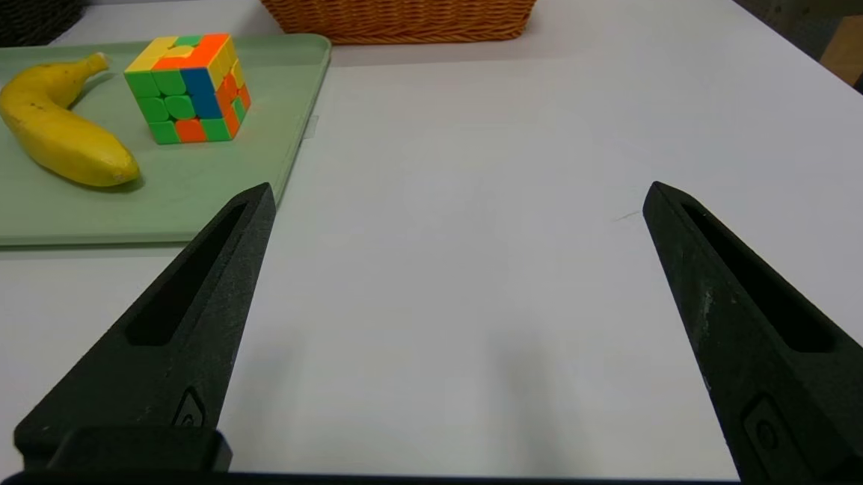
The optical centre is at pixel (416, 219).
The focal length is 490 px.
Taking the camera as the origin, where is the banana? Express it as x, y, z in centimeters along x right, y down, z forward.

-20.8, -4.5, 28.8

